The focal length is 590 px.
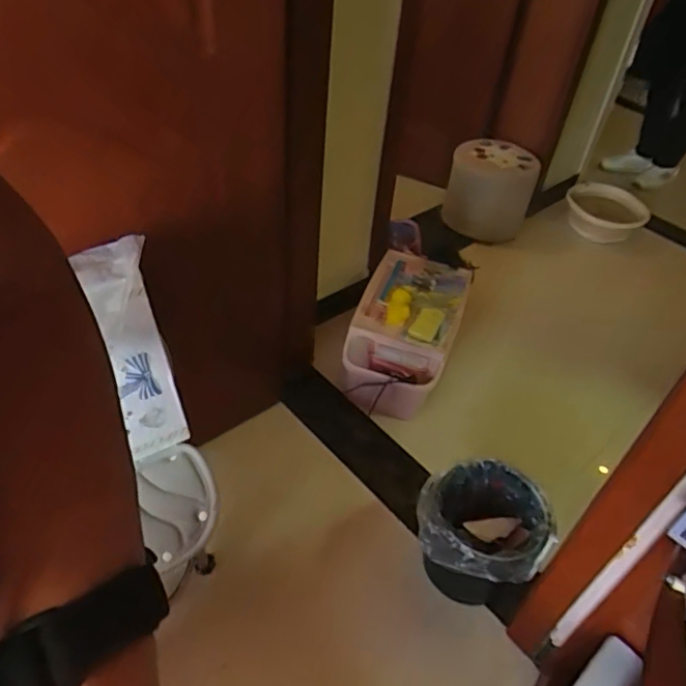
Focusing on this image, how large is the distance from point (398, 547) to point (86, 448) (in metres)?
1.107

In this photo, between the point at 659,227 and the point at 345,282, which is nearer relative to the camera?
the point at 345,282

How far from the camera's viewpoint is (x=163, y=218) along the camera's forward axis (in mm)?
1490

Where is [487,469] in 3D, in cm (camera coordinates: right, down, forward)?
(29.2, 25.6, 119.0)

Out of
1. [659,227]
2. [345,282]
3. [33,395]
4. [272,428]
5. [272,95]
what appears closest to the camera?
[33,395]

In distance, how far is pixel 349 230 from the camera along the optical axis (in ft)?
5.590

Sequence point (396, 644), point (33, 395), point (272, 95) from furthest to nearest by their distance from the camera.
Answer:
point (396, 644) → point (272, 95) → point (33, 395)

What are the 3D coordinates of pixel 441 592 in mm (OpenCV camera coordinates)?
(202, 509, 1206)

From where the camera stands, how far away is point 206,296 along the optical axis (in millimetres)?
1696

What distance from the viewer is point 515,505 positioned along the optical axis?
3.959 ft

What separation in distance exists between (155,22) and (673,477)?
3.159 ft

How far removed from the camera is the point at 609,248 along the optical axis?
7.397 ft

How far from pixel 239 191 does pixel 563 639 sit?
3.695ft

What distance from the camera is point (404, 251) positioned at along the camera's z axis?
1706mm

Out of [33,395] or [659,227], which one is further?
[659,227]

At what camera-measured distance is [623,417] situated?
183.2cm

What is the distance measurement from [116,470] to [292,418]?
47.56 inches

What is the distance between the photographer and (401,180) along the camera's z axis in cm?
252.5

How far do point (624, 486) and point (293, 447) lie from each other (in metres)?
0.787

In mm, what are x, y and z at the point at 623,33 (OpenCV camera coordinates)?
(859, -948, 1808)

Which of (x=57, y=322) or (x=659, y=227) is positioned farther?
(x=659, y=227)

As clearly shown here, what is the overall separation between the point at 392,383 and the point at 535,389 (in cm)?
79.6

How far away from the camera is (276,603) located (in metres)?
1.232
